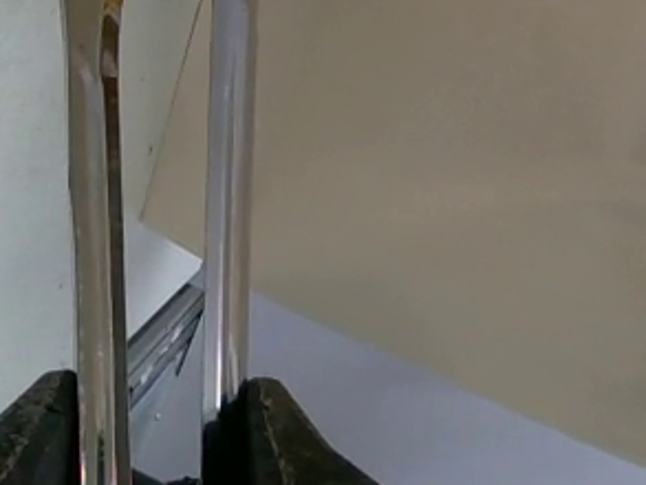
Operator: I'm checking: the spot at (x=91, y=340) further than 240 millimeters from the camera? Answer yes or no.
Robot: no
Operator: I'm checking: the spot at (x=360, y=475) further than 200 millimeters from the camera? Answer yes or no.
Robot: no
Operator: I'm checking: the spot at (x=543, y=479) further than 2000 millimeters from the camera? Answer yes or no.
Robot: no
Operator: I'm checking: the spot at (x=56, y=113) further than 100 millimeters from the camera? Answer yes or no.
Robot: yes
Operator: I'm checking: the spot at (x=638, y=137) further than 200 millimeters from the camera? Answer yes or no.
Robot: yes
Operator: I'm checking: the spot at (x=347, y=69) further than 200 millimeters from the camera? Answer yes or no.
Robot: yes
